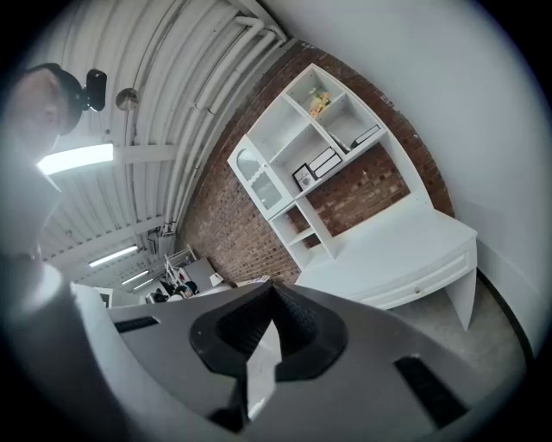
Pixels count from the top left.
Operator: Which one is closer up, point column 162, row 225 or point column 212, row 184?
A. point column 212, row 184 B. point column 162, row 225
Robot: A
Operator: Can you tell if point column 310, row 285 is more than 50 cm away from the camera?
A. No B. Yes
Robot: B
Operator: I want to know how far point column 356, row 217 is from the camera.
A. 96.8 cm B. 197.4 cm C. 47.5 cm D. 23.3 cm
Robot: A
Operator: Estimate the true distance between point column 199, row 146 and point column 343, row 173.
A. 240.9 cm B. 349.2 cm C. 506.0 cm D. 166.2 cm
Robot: D
